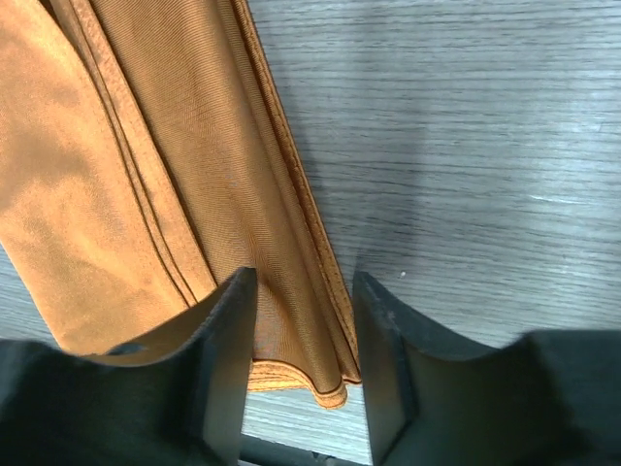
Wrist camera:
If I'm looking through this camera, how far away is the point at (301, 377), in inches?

6.3 inches

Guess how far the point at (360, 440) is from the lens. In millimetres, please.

182 millimetres

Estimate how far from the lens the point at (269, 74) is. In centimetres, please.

13.4 centimetres

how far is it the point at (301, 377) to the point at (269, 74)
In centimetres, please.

12.1 centimetres

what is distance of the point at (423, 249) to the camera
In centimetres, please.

14.2 centimetres

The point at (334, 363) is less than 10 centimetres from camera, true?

No

